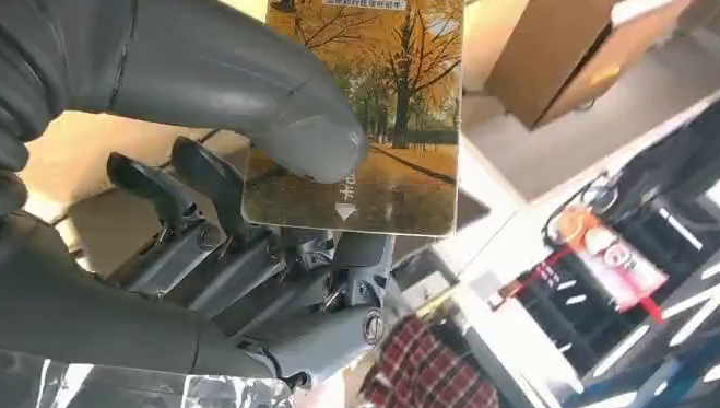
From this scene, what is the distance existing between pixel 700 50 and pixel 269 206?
1549mm

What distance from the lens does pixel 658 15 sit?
0.680m

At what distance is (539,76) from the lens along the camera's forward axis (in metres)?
0.727

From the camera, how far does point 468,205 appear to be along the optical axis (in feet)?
1.588

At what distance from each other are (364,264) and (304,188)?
1.23 inches

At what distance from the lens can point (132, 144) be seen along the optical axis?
450mm

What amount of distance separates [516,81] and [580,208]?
22.5cm

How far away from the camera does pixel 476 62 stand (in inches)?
29.59

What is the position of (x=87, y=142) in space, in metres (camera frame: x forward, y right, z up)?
(0.416, -0.243, 0.054)

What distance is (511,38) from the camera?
74.8 cm

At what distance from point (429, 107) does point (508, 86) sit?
729 millimetres

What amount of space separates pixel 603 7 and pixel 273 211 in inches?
25.36

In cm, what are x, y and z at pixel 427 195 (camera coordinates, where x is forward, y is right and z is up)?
(11.5, 1.6, 0.2)

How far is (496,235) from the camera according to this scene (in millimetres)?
658

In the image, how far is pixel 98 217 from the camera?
450 millimetres

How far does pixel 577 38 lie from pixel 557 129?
0.379 metres

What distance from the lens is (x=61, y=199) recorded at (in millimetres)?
450

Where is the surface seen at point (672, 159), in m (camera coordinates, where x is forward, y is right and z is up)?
(0.829, 0.541, 0.077)
